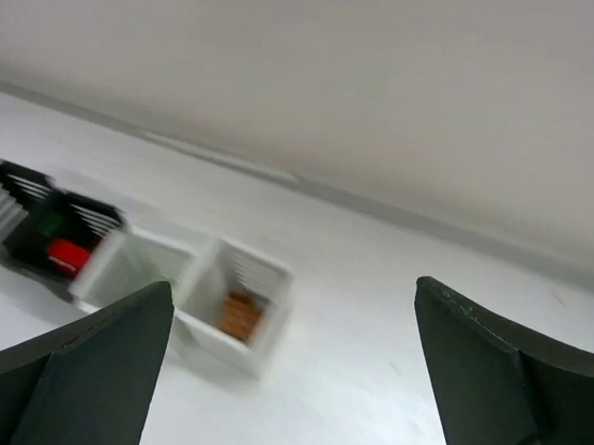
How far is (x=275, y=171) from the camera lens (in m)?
0.58

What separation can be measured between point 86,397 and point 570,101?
40.1 cm

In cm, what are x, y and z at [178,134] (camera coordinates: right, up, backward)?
(-17.1, 12.7, -61.7)

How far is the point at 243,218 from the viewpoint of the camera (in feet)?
1.73

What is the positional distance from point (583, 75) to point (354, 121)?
21.4cm

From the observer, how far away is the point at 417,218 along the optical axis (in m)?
0.54

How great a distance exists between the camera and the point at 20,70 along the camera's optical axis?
0.65 meters

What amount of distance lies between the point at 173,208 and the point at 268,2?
0.877 feet

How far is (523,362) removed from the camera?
0.07 metres

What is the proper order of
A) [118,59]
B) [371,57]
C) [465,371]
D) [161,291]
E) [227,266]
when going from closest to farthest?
[465,371]
[161,291]
[371,57]
[227,266]
[118,59]

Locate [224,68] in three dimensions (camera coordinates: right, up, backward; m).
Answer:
(-0.082, 0.172, -0.480)

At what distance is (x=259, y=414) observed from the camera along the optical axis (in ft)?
1.33

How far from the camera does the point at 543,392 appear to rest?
6.8cm

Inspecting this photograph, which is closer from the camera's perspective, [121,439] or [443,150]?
[121,439]

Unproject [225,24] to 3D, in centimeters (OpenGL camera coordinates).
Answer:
(-7.2, 19.9, -42.8)

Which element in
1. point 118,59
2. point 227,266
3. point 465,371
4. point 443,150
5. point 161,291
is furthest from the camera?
point 118,59

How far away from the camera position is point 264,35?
421 mm

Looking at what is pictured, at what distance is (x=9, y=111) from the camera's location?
2.057 feet

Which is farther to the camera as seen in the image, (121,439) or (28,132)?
(28,132)

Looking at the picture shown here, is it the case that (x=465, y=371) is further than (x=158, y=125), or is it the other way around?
(x=158, y=125)

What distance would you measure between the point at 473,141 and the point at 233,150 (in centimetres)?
32.1

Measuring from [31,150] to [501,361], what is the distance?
2.163 feet

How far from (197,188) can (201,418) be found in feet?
0.92
